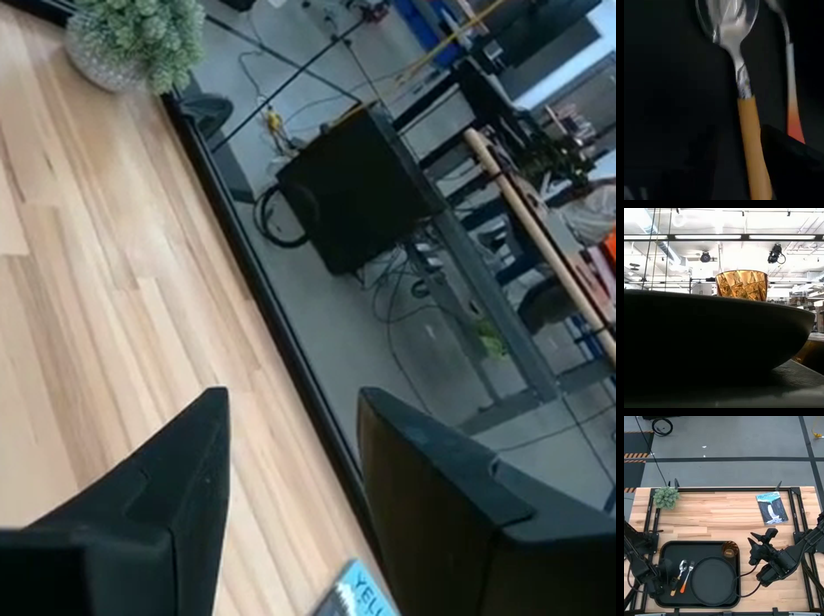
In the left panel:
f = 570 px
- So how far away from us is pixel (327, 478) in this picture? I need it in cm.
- 56.8 cm
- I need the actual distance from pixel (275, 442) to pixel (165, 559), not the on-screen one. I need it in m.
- 0.490 m
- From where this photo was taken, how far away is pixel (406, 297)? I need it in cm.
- 340.7 cm
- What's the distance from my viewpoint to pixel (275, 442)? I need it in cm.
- 53.2 cm
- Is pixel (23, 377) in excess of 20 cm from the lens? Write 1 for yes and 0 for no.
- 1
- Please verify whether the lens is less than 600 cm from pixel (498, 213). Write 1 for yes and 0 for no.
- 1
